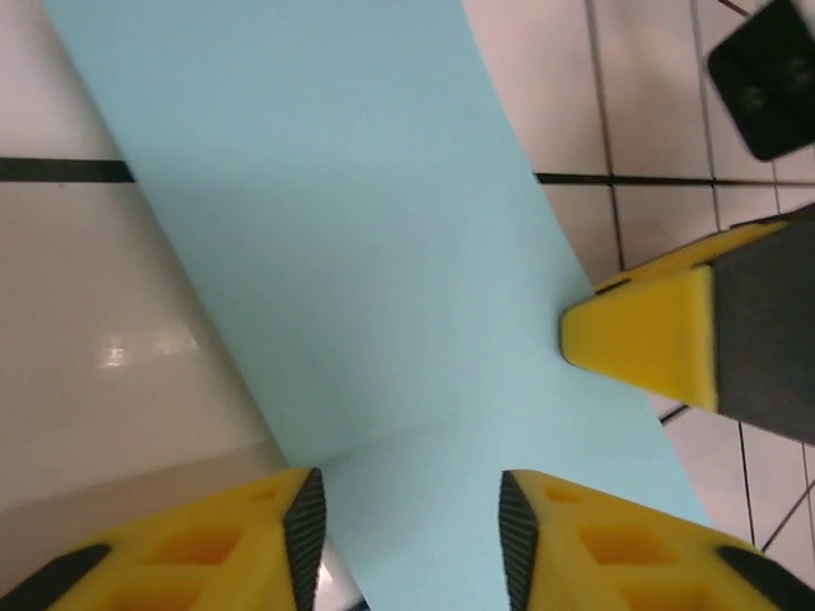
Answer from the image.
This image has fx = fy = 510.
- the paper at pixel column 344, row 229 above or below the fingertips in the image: Above.
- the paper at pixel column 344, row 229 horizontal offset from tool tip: 0.6 inches left.
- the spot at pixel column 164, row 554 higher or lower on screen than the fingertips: Lower.
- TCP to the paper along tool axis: 1.7 inches.
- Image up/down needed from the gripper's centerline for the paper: Up.
